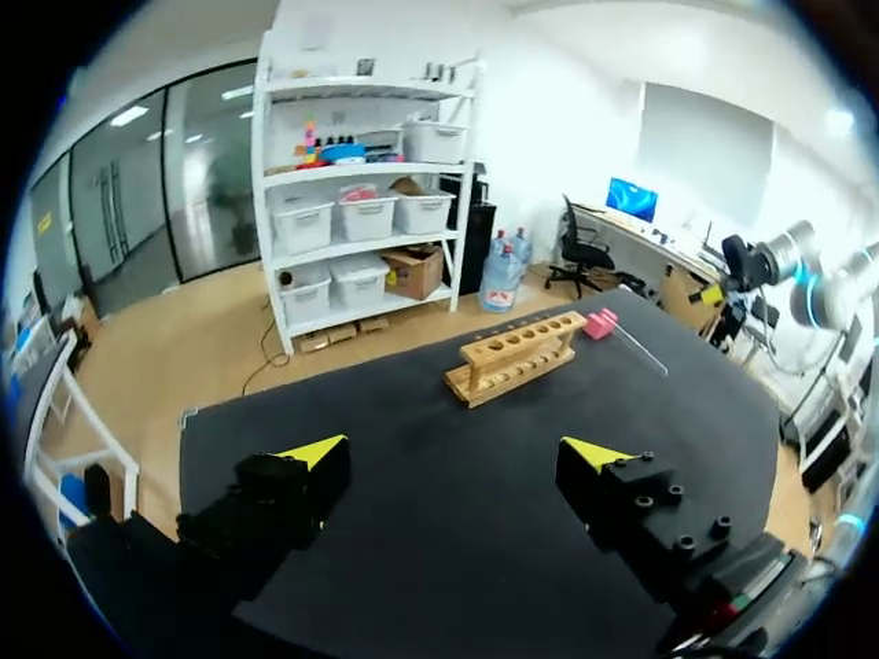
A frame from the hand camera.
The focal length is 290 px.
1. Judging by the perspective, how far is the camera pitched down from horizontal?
35°
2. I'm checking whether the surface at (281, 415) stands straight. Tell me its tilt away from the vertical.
90°
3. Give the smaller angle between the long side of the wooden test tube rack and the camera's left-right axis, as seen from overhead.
29°
